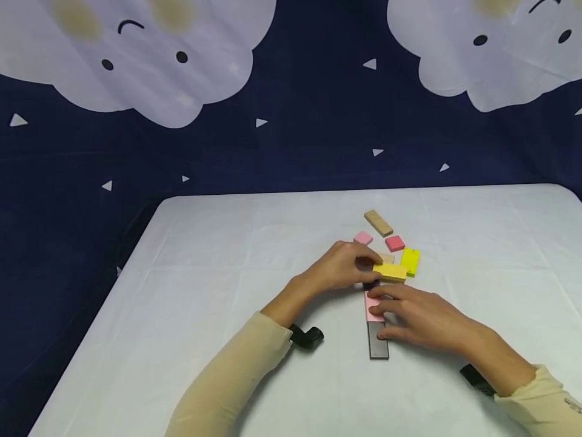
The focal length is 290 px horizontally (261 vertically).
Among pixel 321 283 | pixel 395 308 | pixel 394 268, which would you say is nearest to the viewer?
pixel 395 308

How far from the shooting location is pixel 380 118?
557 millimetres

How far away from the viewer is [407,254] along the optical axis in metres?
0.552

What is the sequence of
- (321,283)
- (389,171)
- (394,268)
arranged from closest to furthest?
1. (321,283)
2. (394,268)
3. (389,171)

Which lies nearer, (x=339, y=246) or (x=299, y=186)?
(x=339, y=246)

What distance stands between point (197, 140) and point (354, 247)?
16.63 inches

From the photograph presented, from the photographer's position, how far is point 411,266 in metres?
0.530

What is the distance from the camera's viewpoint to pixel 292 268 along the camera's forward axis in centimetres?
57.9

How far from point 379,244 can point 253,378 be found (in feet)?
1.158

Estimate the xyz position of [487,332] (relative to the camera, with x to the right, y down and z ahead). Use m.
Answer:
(0.256, 0.165, 0.352)

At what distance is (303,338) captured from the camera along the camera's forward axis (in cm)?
44.3

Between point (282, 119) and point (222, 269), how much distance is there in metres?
0.360

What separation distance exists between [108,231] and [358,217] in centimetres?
56.9

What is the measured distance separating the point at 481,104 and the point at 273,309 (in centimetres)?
54.0

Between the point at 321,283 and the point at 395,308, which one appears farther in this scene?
the point at 321,283

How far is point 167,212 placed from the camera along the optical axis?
0.750m

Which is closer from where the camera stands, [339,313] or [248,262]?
[339,313]

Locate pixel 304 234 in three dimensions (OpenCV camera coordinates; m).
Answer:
(0.030, 0.040, 0.631)

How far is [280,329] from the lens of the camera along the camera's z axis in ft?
1.340

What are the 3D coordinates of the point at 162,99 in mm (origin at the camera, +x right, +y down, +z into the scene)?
(-236, -244, 552)

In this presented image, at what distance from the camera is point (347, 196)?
69.9 centimetres

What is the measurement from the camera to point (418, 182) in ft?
2.215

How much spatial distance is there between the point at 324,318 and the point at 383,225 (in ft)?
0.822
